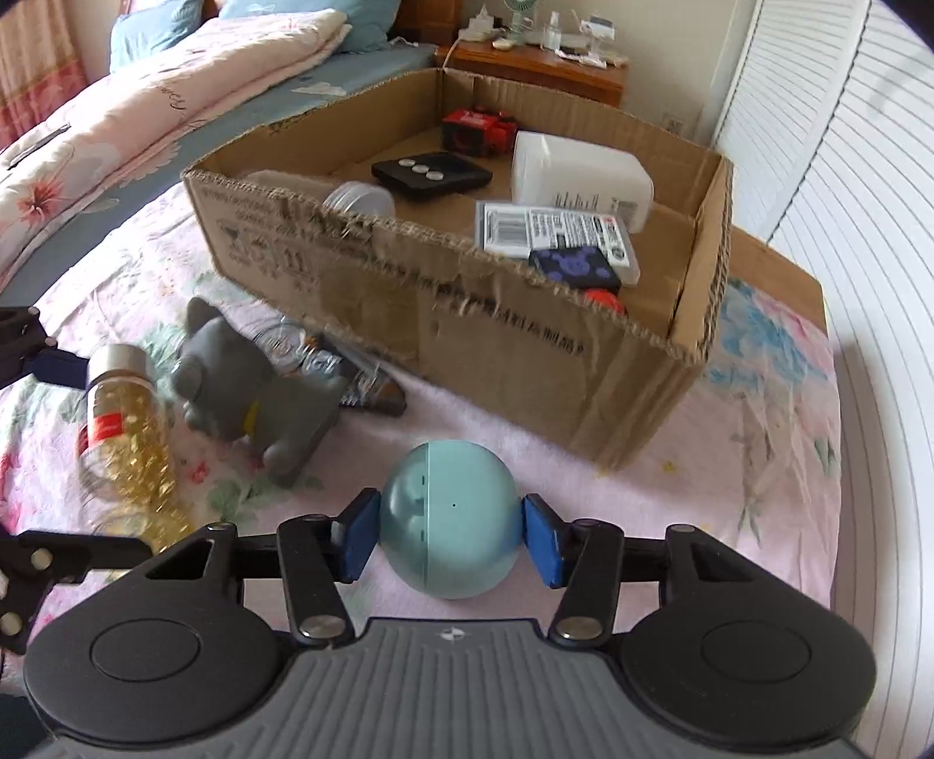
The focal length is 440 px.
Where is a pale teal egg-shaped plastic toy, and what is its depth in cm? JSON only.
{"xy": [452, 509], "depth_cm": 12.5}
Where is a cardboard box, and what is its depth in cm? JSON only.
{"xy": [588, 378], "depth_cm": 13.7}
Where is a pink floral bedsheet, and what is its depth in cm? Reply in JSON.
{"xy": [744, 462], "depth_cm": 17.8}
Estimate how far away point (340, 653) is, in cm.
4.9
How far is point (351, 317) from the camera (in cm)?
18.6
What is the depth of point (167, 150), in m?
0.539
